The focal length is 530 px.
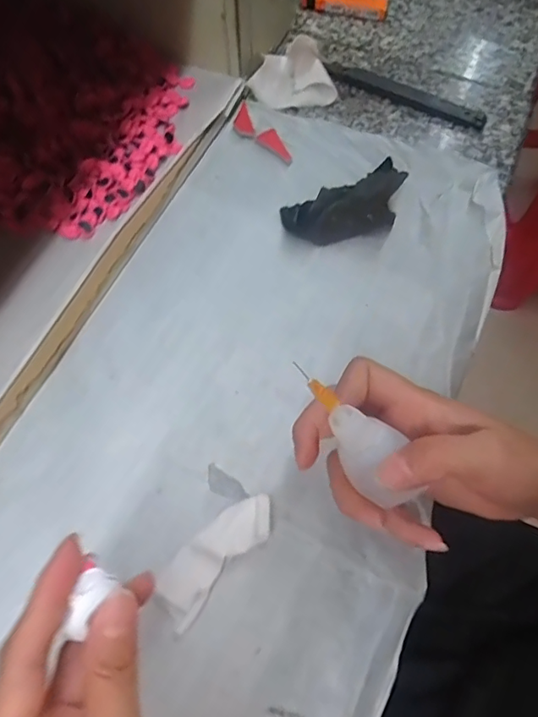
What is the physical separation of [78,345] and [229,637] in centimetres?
19.1

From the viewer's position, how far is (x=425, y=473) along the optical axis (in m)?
0.218

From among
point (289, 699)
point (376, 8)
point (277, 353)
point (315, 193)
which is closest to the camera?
point (289, 699)

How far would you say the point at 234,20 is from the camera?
14.98 inches

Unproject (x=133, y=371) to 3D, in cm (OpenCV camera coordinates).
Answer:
(-8.4, 0.8, 32.8)

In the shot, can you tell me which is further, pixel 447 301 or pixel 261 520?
pixel 447 301

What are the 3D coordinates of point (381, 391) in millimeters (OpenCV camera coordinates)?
(51, 15, 240)

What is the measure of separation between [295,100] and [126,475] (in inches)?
12.80

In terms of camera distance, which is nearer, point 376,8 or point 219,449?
point 219,449

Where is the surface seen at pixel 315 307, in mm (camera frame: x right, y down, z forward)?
(31, -34, 348)

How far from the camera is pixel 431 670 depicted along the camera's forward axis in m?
0.360

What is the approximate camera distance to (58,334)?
32.5cm

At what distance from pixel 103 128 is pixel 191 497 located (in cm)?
26.0

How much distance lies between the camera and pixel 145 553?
279 millimetres

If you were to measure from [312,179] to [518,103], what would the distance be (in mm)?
194

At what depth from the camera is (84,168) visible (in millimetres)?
360

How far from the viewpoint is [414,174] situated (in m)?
0.385

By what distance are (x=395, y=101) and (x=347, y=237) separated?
0.150 meters

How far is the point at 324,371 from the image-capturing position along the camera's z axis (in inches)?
12.91

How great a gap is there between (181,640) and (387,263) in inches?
10.13

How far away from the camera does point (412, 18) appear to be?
49.3 cm

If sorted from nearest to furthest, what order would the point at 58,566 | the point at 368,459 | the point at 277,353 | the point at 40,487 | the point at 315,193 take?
the point at 58,566 → the point at 368,459 → the point at 40,487 → the point at 277,353 → the point at 315,193

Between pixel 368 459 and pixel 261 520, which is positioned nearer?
pixel 368 459
